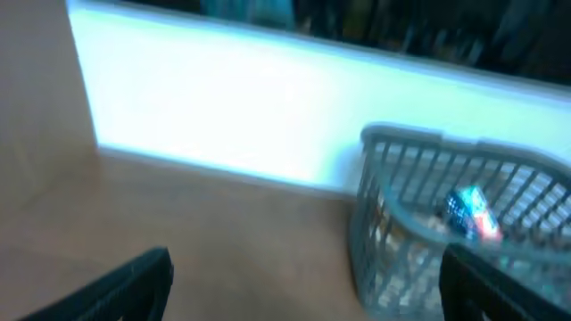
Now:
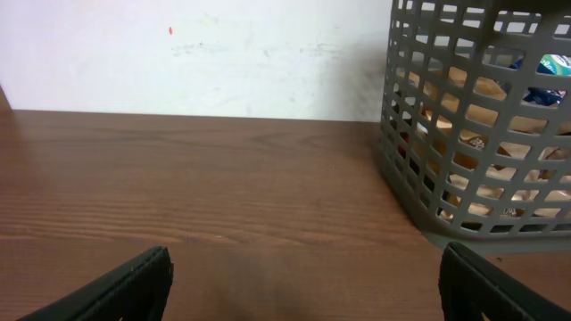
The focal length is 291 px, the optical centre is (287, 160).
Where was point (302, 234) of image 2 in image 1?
[284, 287]
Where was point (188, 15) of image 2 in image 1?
[233, 106]
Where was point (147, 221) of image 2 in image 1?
[193, 263]
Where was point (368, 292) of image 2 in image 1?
out of view
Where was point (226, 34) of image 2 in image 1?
[258, 121]
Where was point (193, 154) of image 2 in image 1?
[222, 208]
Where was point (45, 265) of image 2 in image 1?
hidden
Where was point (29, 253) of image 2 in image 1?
hidden
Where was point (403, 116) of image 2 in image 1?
[362, 221]
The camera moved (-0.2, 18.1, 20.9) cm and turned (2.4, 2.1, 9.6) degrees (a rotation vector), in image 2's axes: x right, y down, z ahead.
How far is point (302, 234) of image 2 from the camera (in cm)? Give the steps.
Same point in image 1: (284, 287)
Lens distortion: small
Without the rotation = (284, 287) rotated by (-2.4, -2.1, -9.6) degrees = (296, 301)
Shift in y = 301 - 234 = 67 px
Pixels from centre = 301 - 160 = 141 px
Depth = (focal length * move down - pixels from centre * move ahead) / shift = (291 * 18.1 - 141 * 20.9) / 67 = (5267.1 - 2946.9) / 67 = 2320.2 / 67 = 34.6 cm
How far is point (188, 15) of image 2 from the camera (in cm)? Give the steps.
Same point in image 1: (233, 106)
Lens distortion: small
Without the rotation = (233, 106) rotated by (-2.4, -2.1, -9.6) degrees = (215, 129)
Shift in y = 129 - 15 = 114 px
Pixels from centre = 129 - 160 = -31 px
Depth = (focal length * move down - pixels from centre * move ahead) / shift = (291 * 18.1 - (-31) * 20.9) / 114 = (5267.1 - (-647.9)) / 114 = 5915 / 114 = 51.9 cm
